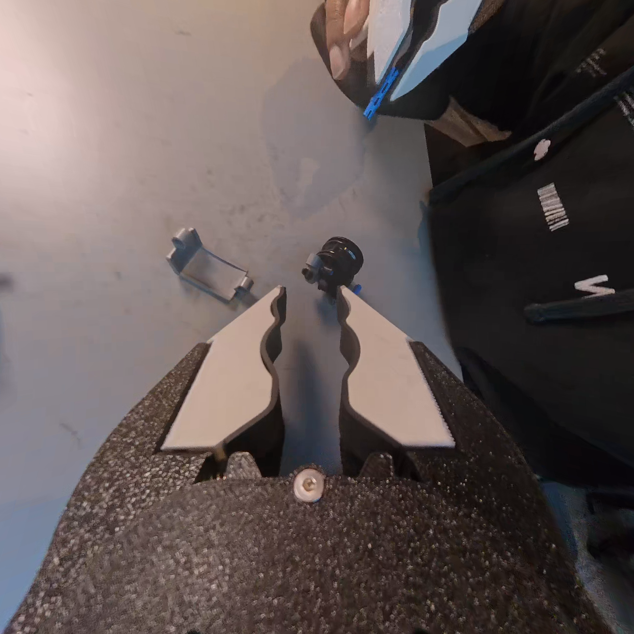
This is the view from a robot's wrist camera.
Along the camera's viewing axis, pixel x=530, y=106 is 0.298 meters out.
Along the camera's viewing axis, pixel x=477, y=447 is 0.063 meters out.
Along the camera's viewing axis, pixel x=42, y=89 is 0.147 meters out.
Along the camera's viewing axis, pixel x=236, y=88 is 0.209 meters out.
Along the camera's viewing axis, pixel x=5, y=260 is 0.120 meters out.
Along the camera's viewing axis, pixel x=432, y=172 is 0.301 meters out.
